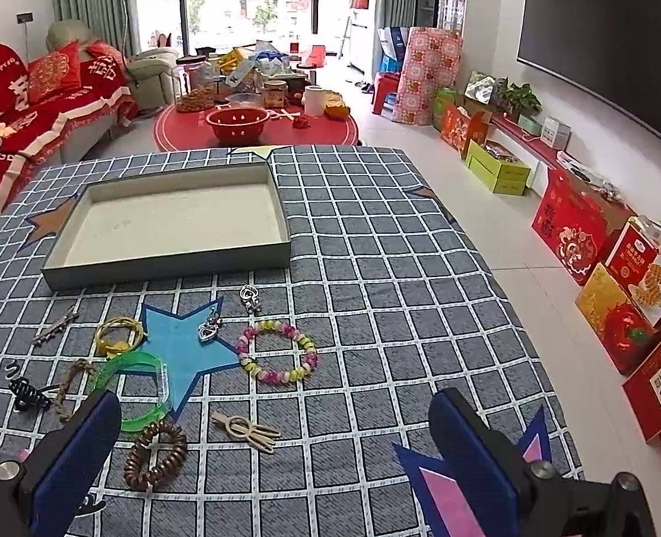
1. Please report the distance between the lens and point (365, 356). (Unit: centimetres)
32.1 cm
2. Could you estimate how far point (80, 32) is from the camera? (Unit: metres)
1.908 m
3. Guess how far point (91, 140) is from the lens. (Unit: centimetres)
165.2 cm
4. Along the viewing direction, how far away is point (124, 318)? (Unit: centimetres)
31.1 cm
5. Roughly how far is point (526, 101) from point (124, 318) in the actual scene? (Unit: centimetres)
249.4 cm
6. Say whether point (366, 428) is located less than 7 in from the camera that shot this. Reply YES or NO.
NO
